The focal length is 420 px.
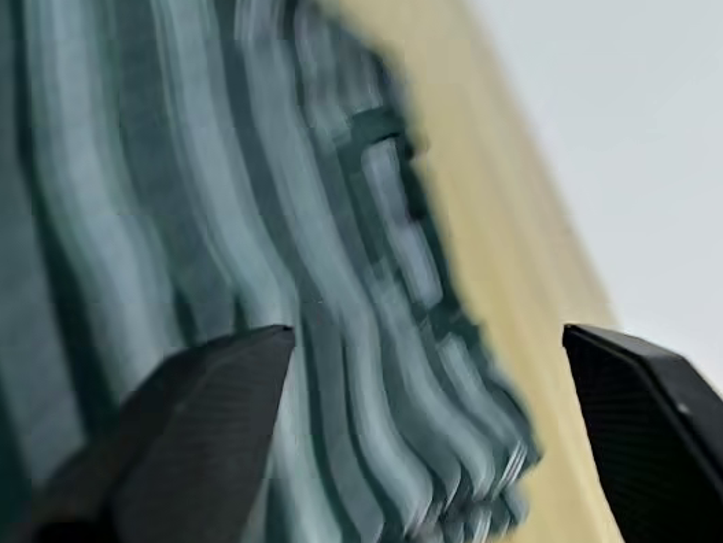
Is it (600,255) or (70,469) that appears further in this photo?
(600,255)

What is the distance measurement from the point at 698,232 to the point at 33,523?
0.671 meters

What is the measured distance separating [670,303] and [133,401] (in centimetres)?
65.2

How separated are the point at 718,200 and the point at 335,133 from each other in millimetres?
526

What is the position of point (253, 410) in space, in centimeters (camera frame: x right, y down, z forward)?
(-2.1, 2.7, 8.0)

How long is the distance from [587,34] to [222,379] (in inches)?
27.67

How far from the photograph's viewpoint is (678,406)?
56 mm

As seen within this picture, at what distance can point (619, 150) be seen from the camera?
0.565 meters

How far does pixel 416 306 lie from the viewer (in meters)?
0.249

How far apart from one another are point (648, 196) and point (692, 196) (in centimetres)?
4.9

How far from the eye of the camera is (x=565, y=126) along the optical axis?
59.9 cm

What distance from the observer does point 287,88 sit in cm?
24.7

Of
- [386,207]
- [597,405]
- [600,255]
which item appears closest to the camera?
[597,405]

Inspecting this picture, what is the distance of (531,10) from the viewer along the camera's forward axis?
0.616 m

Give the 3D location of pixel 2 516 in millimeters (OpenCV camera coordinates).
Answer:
(-90, 61, 105)

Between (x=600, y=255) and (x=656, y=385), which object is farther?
(x=600, y=255)

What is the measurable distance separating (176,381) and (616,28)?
0.712 m

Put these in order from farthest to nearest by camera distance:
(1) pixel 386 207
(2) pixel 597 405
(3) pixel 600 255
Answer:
(3) pixel 600 255, (1) pixel 386 207, (2) pixel 597 405

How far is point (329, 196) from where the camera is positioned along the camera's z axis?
238 millimetres

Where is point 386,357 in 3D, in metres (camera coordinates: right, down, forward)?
(0.013, 0.045, 0.215)

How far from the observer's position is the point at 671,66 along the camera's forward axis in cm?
53.0

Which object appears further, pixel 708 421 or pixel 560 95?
pixel 560 95

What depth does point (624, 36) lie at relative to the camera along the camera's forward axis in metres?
0.559
